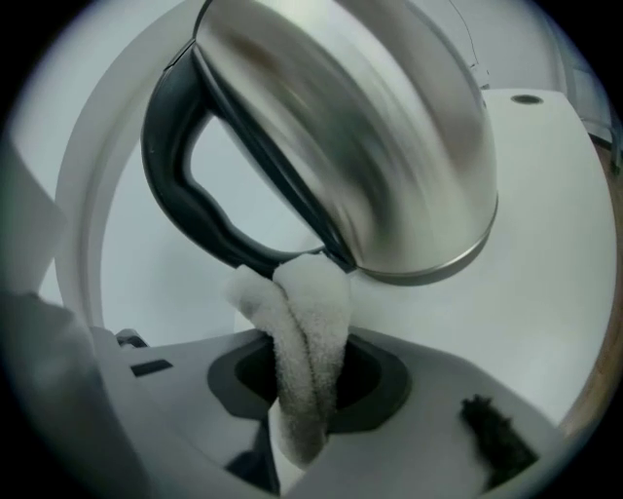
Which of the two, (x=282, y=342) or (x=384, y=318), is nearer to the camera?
(x=282, y=342)

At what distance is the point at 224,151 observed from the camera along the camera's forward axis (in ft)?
1.141

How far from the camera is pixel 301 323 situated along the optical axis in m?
0.073

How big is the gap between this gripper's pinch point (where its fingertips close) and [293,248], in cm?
18.2

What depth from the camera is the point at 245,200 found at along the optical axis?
430 millimetres

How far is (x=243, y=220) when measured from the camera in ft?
1.486

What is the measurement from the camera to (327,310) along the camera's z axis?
0.073 m

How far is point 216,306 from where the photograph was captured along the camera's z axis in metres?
0.540

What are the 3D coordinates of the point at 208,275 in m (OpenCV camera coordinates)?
(-0.386, 0.100, 0.479)

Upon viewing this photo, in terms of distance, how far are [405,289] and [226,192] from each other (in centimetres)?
49.4

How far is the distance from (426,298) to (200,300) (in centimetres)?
71.0

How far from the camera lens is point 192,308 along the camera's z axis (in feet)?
1.651

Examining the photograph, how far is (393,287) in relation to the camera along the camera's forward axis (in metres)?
0.114

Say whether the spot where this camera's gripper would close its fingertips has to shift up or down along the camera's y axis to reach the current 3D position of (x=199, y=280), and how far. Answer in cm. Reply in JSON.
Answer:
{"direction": "down", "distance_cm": 6.7}

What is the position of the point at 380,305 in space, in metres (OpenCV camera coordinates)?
(0.059, 0.049, 0.115)

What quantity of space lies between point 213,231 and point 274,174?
5.0cm

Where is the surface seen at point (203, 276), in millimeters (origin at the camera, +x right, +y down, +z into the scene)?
(-405, 104, 474)

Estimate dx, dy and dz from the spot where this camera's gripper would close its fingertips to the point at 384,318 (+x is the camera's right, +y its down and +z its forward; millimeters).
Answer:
(66, 4, 1)

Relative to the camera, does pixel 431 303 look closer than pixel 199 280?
Yes

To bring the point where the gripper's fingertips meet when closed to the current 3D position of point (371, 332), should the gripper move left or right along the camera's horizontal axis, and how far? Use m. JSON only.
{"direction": "right", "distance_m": 0.043}

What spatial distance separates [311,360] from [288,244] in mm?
250

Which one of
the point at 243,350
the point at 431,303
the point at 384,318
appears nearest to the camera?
the point at 243,350

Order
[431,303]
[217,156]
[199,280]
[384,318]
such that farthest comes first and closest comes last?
[199,280]
[217,156]
[384,318]
[431,303]

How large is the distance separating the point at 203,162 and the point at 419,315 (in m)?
0.560

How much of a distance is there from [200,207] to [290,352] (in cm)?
9.6

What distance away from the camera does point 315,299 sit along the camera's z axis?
7.6 centimetres

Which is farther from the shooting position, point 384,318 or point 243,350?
point 384,318
